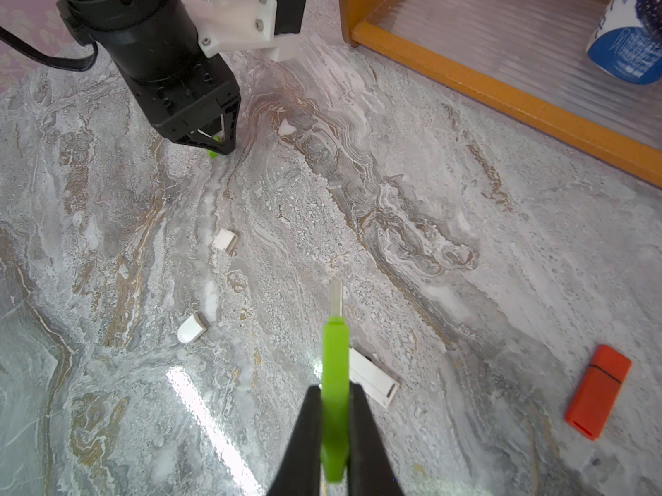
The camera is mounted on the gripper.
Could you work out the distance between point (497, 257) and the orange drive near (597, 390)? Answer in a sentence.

It comes to 3.8 inches.

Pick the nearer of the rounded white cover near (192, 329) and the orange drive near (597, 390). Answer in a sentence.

The orange drive is closer to the camera.

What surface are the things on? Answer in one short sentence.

They are on a grey and brown marble-patterned surface.

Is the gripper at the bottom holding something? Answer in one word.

Yes

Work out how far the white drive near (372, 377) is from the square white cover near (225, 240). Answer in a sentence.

My estimate is 6.4 inches.

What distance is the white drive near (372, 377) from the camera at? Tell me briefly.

7.7 inches from the camera.

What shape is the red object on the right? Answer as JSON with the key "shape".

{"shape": "rectangular"}

